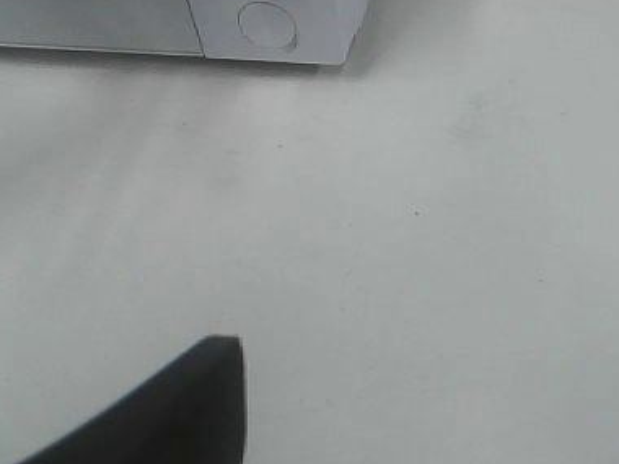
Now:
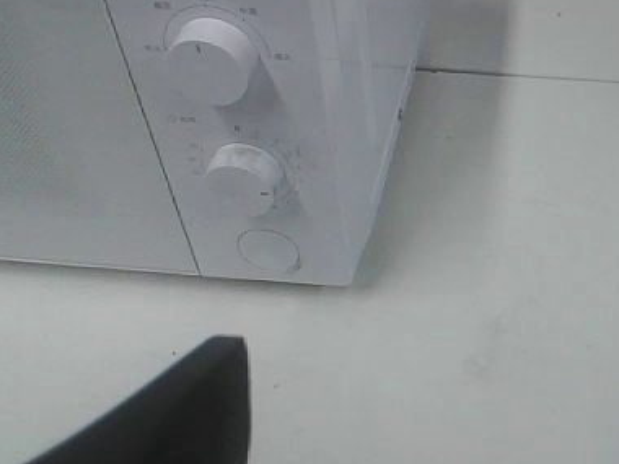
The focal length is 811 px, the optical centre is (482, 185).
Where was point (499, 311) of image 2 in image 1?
[481, 90]
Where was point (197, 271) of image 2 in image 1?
[202, 52]
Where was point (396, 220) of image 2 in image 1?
[385, 21]
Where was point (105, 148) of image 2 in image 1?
out of view
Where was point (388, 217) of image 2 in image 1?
[377, 18]
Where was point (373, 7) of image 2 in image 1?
out of view
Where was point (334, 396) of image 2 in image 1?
[333, 154]
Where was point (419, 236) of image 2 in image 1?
[406, 33]
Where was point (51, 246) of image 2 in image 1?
[64, 30]
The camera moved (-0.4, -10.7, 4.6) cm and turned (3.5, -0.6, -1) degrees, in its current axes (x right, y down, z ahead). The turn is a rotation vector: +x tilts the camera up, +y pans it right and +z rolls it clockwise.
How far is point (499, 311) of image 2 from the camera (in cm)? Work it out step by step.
In image 1: (481, 90)
Lens distortion: small
Without the rotation = (481, 90) rotated by (-3.5, 0.6, 1) degrees = (491, 140)
Disparity in y = 140 − 311 = -171 px
Pixels from centre = 140 − 185 = -45 px
Depth = (focal length × move down − pixels from centre × move ahead) / disparity = (811 × (-10.7) − (-45) × 4.6) / (-171) = (-8677.7 − (-207)) / (-171) = -8470.7 / (-171) = 49.5 cm
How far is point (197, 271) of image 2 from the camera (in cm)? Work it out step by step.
In image 1: (202, 52)
Lens distortion: small
Without the rotation = (202, 52) rotated by (-3.5, 0.6, 1) degrees = (216, 98)
Disparity in y = 98 − 271 = -173 px
Pixels from centre = 98 − 185 = -87 px
Depth = (focal length × move down − pixels from centre × move ahead) / disparity = (811 × (-10.7) − (-87) × 4.6) / (-173) = (-8677.7 − (-400.2)) / (-173) = -8277.5 / (-173) = 47.8 cm
